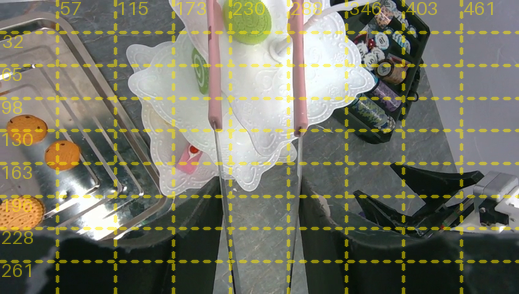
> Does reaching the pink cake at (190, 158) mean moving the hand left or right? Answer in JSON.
{"answer": "left"}
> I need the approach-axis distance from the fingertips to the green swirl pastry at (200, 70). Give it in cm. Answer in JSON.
{"answer_cm": 19.4}
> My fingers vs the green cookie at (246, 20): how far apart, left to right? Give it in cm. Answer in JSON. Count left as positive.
{"left_cm": 1.1}
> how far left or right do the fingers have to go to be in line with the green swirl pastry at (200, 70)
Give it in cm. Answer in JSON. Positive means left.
{"left_cm": 7.3}
